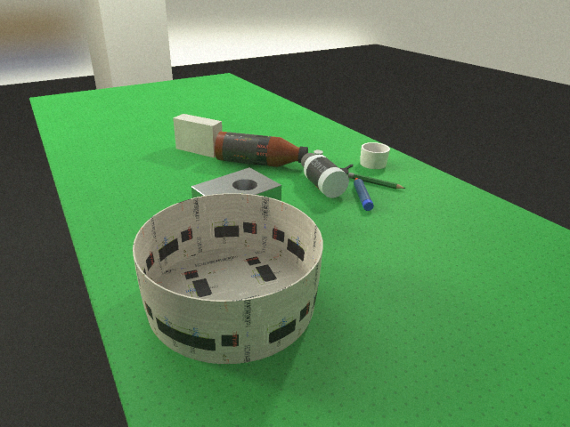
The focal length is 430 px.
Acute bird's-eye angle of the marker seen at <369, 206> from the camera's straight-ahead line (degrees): 4°
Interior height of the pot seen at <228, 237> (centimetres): 8 cm
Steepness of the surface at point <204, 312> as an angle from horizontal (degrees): 90°
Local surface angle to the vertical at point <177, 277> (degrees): 90°
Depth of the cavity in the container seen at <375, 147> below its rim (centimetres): 3 cm
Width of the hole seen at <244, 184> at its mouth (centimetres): 4 cm
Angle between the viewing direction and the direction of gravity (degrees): 59°
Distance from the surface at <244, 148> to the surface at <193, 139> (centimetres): 12 cm
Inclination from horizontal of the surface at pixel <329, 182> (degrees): 89°
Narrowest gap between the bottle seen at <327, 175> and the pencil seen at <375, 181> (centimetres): 4 cm
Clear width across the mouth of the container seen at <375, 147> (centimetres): 5 cm
